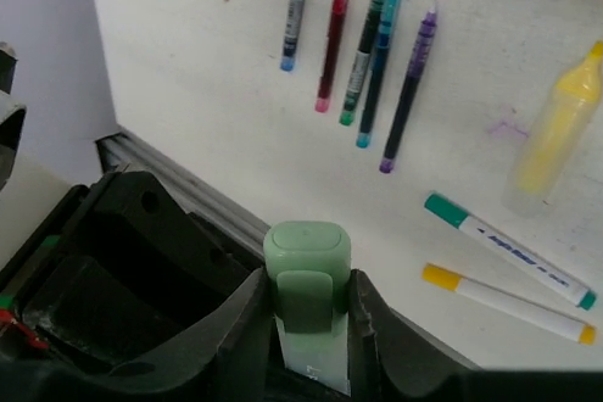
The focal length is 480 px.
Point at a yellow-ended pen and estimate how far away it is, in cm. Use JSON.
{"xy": [568, 328], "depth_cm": 30.0}
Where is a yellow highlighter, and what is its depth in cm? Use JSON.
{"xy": [576, 96], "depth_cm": 23.8}
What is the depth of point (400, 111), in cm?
32.2
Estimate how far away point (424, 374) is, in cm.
7.2
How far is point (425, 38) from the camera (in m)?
0.289
